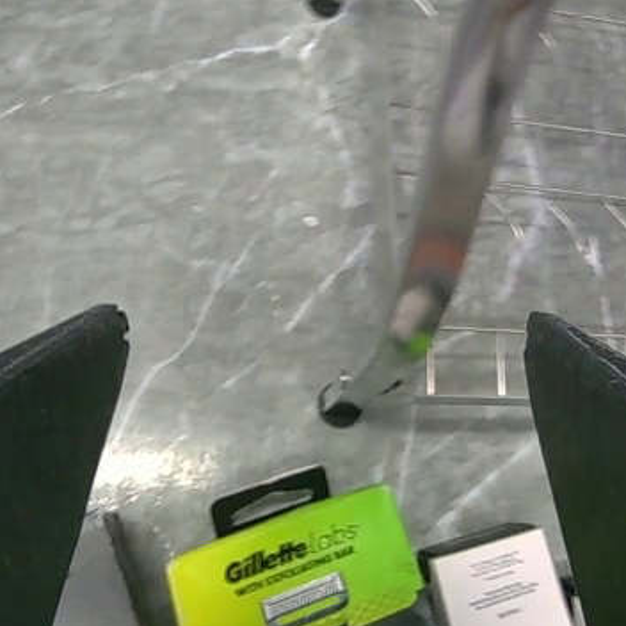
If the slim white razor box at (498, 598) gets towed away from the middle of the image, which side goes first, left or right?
Right.
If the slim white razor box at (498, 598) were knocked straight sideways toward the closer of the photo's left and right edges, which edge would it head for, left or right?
Right.
